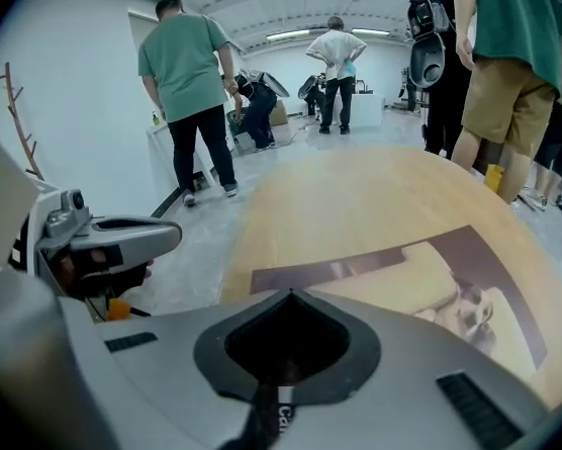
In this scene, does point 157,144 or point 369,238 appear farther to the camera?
point 157,144

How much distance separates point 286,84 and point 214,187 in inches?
204.25

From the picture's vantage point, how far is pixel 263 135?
2.018 metres

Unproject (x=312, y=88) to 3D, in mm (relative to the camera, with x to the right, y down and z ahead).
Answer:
(698, -3103, 2667)

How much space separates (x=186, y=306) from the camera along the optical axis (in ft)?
2.138

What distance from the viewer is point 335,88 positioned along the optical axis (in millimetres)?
1626

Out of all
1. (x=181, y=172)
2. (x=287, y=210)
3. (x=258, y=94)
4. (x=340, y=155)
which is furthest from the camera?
(x=258, y=94)

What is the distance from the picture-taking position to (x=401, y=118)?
2.538 metres

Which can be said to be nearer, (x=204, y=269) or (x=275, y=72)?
(x=204, y=269)

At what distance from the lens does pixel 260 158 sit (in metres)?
1.890

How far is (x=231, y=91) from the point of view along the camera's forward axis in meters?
0.922

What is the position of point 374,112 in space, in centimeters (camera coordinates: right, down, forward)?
(172.9, -206.7, 210.9)

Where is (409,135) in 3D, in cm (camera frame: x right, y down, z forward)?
(200.6, -137.5, 168.1)

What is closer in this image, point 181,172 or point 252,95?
point 181,172

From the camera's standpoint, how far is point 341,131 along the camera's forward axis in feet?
6.723

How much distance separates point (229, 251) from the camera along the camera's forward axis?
85.2cm

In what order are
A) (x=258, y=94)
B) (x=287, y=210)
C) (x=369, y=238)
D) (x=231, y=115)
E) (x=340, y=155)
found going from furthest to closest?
(x=231, y=115) → (x=258, y=94) → (x=340, y=155) → (x=287, y=210) → (x=369, y=238)

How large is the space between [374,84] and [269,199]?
21.926 feet

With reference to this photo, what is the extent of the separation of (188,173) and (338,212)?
1.411 metres

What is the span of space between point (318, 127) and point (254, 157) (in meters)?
1.670

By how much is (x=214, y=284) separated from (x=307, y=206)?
0.716 metres

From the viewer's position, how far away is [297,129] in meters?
2.831

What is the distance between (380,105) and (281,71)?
3922mm
